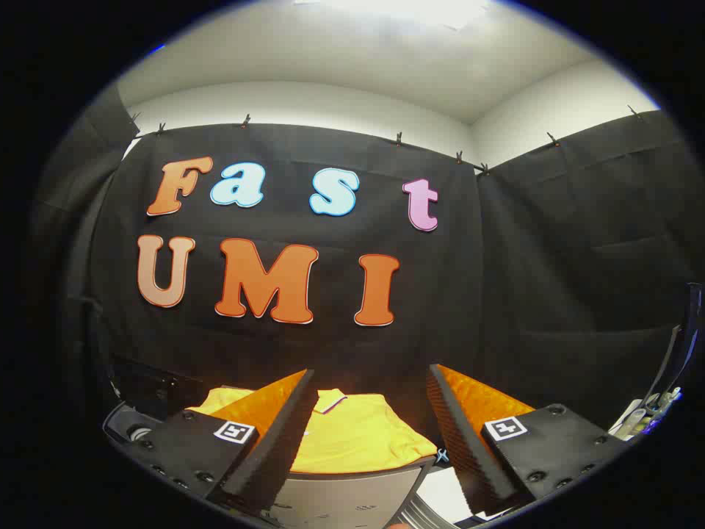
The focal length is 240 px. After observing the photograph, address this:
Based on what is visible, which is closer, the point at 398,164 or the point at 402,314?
the point at 402,314

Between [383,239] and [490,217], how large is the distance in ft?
1.905

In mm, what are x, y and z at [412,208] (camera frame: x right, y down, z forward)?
(270, -299, 1055)

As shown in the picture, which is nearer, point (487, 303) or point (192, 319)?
point (192, 319)

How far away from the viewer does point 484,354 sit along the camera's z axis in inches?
36.67

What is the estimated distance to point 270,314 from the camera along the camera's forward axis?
0.847 metres

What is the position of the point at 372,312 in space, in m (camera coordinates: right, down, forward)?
(0.079, 0.220, 0.941)

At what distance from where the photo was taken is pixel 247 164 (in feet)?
3.107

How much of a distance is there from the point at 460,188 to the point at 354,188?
58.0 cm

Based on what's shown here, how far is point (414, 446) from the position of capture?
0.838 ft

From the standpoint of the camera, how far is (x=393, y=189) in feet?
3.482

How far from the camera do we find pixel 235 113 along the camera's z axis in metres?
1.216

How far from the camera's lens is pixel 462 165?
118.1 cm

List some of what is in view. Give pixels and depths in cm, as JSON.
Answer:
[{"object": "black cloth wall", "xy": [559, 293], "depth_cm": 65.9}, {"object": "yellow shirt", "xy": [355, 441], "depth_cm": 28.0}]

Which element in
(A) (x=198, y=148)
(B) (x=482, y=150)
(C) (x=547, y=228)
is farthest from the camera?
(B) (x=482, y=150)

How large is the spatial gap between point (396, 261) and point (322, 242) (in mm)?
324

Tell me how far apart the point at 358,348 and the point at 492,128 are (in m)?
2.212

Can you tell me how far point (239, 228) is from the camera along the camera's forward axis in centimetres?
87.1
